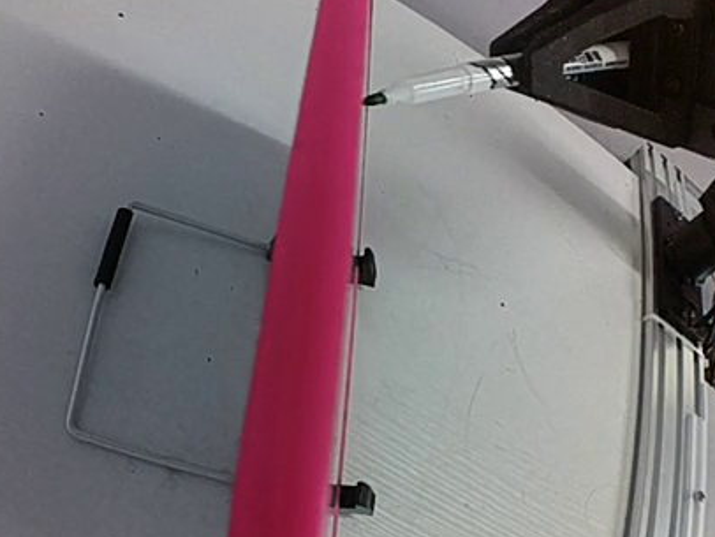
camera depth of pixel <20, 379>	27.4 centimetres
distance from camera to pixel <421, 448>	36.6 centimetres
pixel <83, 310>/pixel <546, 92> farther from lens	pixel <83, 310>
camera-nearest of pixel <506, 372> and pixel <27, 381>	pixel <27, 381>
pixel <29, 453> depth (from camera)	25.6 centimetres
spatial distance pixel <29, 453> to pixel <421, 448>	23.3 centimetres
